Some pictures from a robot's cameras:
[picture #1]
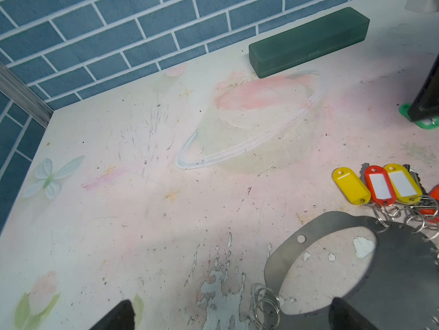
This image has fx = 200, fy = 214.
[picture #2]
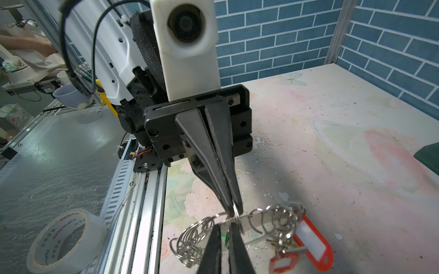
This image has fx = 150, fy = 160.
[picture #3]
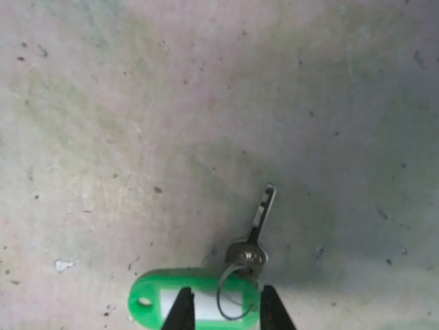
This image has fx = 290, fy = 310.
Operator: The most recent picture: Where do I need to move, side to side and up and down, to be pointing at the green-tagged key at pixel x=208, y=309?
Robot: left by 4 millimeters; down by 12 millimeters
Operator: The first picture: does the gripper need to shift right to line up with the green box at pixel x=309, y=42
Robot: yep
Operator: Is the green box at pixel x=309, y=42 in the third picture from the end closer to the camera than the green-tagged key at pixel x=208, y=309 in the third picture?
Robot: nope
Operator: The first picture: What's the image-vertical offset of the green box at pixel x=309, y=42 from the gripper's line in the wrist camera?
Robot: up by 150 millimeters
